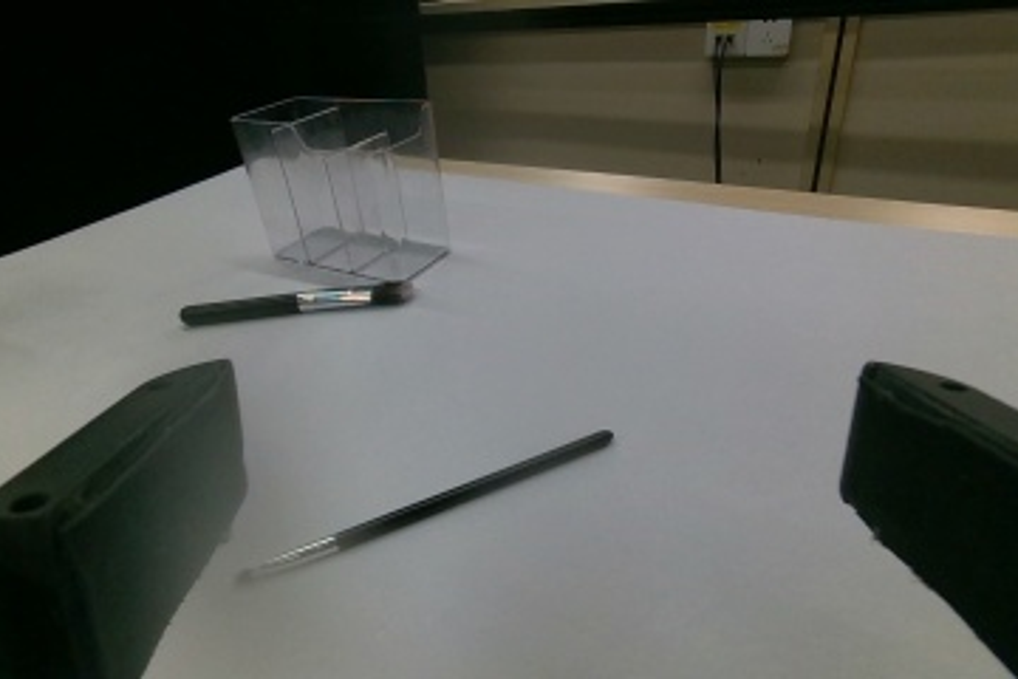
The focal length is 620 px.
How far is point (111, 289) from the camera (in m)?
0.434
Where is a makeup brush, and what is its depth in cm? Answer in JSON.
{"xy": [388, 292], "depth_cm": 36.9}
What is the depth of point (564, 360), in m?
0.301
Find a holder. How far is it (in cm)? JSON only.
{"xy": [343, 165], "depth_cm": 36.0}
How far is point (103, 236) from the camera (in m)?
0.535
